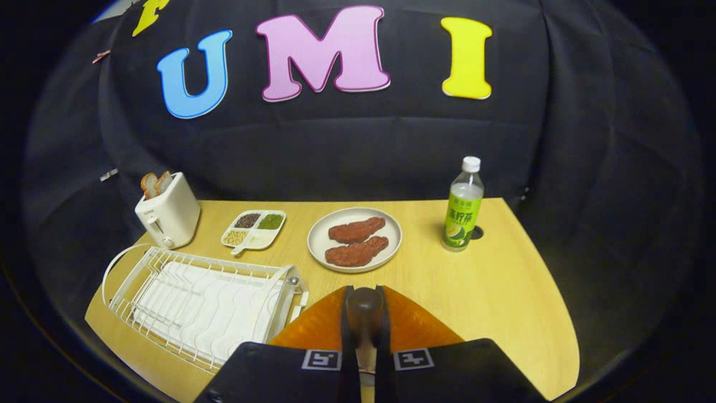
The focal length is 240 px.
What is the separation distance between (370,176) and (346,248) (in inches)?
11.48

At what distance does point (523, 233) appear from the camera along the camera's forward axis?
1.372 ft

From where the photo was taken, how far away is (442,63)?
481 millimetres

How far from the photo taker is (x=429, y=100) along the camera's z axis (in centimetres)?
53.8

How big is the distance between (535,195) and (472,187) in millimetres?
565

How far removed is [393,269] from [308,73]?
0.551 meters

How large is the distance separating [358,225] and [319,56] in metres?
0.482

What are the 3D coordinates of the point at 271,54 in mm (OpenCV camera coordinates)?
(-230, -433, 467)

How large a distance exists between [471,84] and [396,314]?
65.4cm

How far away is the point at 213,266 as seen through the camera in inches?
16.98

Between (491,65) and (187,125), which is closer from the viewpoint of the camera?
(491,65)

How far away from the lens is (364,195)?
69.1 cm

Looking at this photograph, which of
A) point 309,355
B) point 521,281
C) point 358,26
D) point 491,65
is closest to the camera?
point 309,355

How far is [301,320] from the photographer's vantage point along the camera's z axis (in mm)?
100

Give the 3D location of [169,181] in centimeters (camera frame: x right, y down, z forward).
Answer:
(-53.9, -5.9, 50.7)

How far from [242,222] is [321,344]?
54.8 centimetres

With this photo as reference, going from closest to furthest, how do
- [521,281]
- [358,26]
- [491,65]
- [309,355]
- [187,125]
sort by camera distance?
[309,355], [521,281], [358,26], [491,65], [187,125]

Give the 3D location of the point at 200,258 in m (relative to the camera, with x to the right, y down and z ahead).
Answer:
(-0.301, 0.127, 0.365)

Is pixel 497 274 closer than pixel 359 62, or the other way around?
pixel 497 274

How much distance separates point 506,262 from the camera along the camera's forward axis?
363 mm

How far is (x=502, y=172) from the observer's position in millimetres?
653

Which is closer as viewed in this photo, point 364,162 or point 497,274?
point 497,274

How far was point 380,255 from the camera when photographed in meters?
0.420
